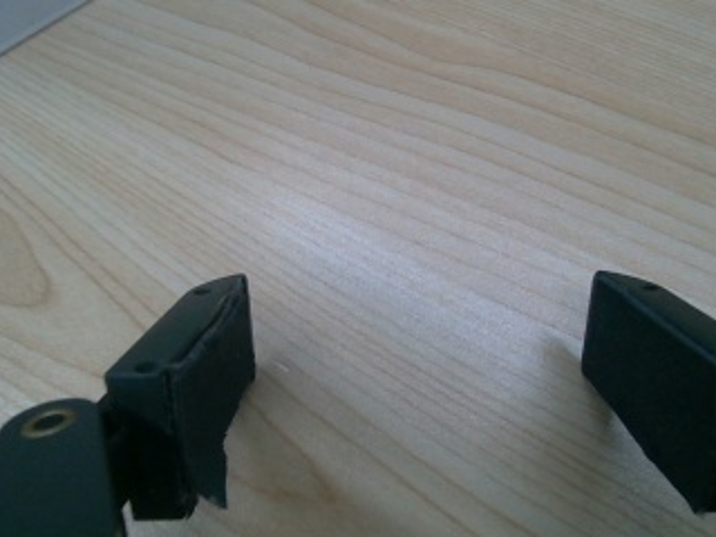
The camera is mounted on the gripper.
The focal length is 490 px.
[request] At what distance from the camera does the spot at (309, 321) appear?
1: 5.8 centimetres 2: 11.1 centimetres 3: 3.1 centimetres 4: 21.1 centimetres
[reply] 2
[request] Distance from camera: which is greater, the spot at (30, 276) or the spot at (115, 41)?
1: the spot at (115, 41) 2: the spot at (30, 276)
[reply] 1
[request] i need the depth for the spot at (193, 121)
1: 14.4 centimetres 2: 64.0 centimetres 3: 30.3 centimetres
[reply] 1
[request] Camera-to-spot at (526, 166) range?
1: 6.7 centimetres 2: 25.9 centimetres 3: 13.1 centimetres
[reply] 3
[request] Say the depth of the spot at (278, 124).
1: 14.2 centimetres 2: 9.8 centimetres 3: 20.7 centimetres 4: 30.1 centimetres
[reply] 1
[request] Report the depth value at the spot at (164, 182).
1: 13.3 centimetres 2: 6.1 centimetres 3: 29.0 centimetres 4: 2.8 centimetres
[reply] 1
